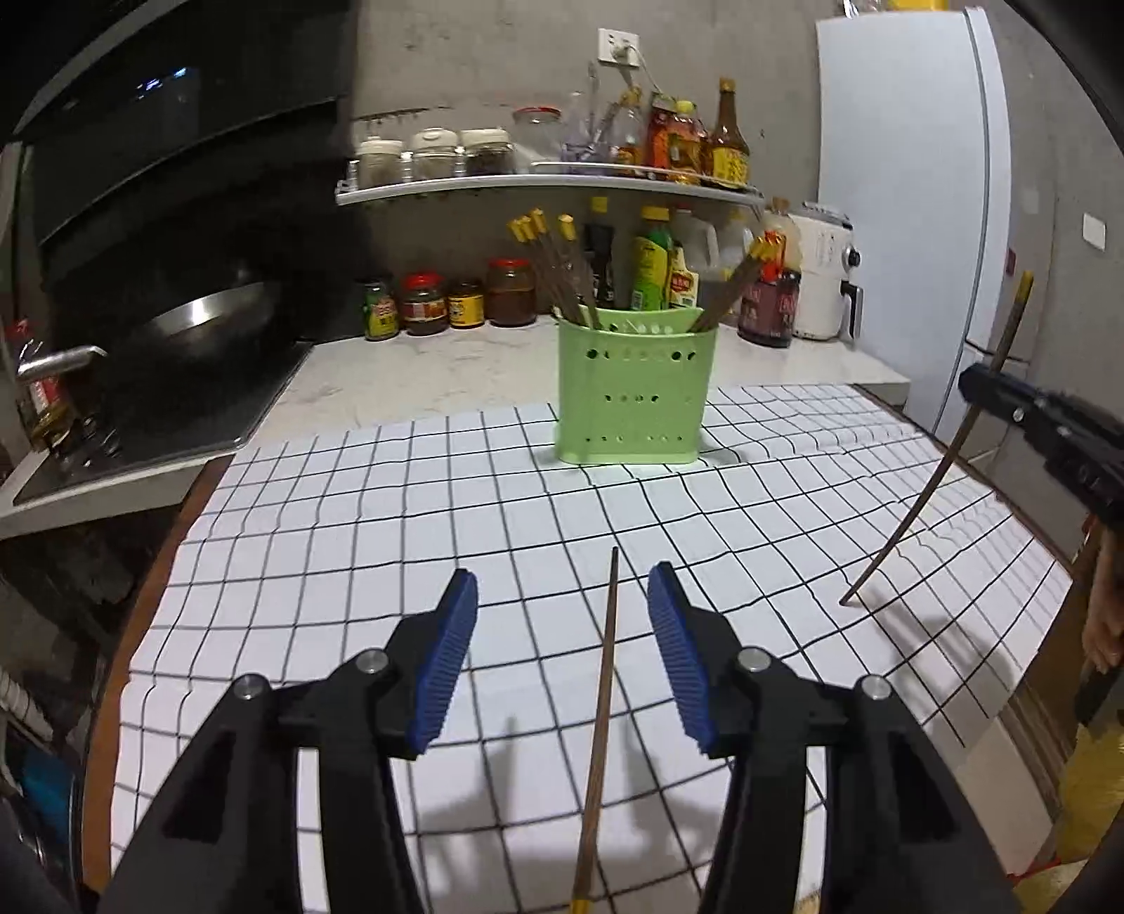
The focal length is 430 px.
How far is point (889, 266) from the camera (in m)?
0.672
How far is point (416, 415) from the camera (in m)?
0.490
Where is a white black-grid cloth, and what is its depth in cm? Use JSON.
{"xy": [325, 538], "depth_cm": 30.5}
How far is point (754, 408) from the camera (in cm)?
51.5
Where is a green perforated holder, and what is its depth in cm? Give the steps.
Location: (634, 379)
Edges: (559, 386), (707, 386)
Apparent span = 707 - 559 = 148 px
True span ≈ 13.2 cm
Depth = focal length * true span / apparent span = 430 * 13.2 / 148 = 38.4 cm
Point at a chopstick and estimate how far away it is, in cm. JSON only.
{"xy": [591, 817], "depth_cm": 15.3}
